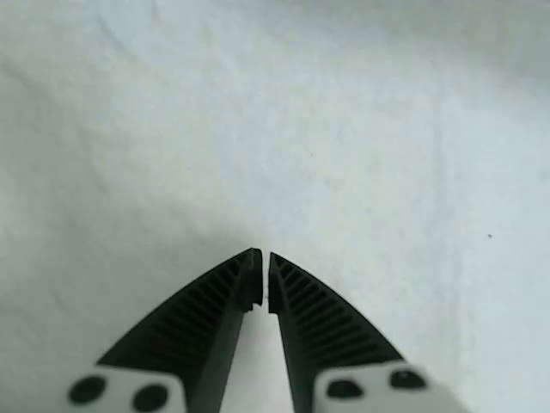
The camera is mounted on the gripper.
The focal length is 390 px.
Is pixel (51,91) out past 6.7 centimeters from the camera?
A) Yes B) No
A)
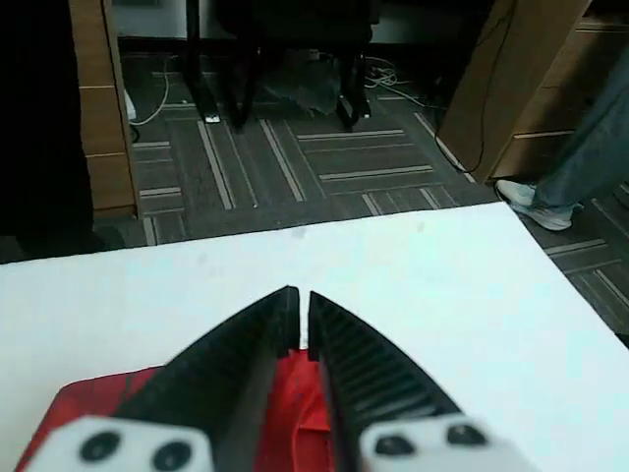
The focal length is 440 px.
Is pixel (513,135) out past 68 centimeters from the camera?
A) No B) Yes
B)
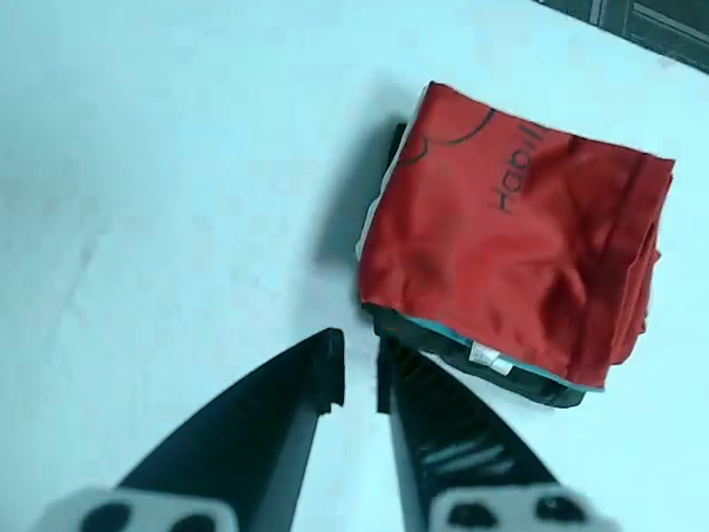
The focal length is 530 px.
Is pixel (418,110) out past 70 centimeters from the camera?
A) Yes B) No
B)
